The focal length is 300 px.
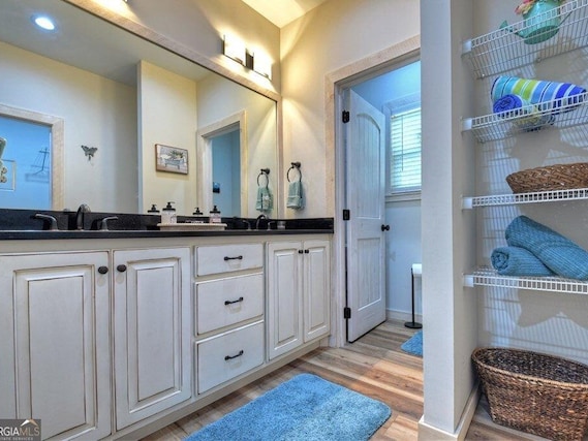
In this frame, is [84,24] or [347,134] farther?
[347,134]

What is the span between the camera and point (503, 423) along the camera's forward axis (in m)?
1.23

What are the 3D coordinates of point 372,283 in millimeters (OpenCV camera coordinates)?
(698, 556, 2586)

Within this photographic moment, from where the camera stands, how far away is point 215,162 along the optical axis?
2257 mm

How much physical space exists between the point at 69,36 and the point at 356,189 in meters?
1.97

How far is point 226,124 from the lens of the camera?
91.8 inches

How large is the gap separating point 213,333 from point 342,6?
8.09ft

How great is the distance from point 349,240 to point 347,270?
0.24 metres

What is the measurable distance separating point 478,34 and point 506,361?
5.25ft

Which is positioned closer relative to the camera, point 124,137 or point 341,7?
point 124,137

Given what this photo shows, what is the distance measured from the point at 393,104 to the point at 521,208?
6.26 ft

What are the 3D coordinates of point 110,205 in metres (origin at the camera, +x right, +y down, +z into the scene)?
(-1.01, -0.09, 1.69)

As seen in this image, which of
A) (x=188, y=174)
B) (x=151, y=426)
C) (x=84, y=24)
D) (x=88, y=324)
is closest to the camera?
(x=88, y=324)

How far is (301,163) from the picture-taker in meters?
2.51

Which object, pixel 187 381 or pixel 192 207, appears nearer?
pixel 187 381

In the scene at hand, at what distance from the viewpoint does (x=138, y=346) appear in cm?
123

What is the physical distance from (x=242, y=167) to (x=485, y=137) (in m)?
1.70

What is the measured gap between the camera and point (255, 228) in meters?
2.41

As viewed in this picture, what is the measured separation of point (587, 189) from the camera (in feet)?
3.35

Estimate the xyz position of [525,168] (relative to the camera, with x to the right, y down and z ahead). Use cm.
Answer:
(110, -25, 136)

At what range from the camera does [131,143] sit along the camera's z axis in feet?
5.95

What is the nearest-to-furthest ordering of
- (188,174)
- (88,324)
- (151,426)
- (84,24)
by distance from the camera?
1. (88,324)
2. (151,426)
3. (84,24)
4. (188,174)

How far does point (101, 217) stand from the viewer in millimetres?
1632
